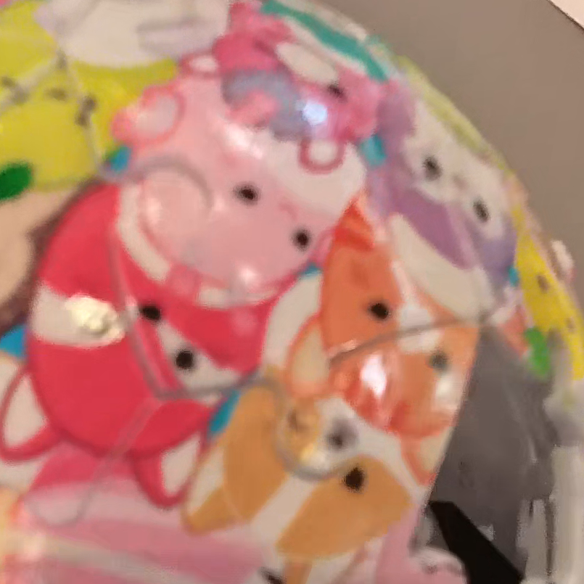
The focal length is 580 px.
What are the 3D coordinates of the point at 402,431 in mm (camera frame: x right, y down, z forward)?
(8, 10, 43)

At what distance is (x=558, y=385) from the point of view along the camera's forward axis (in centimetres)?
5.8

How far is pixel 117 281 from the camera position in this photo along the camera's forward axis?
39 mm

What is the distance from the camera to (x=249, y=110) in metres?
0.05

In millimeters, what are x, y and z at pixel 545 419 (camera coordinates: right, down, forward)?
(24, 13, 59)

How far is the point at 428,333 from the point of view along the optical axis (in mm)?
45

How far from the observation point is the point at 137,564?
0.04 m

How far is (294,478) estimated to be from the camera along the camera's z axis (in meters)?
0.04

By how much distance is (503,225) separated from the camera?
56 mm

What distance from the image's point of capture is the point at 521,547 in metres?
0.07

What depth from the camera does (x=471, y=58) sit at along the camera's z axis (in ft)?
0.68
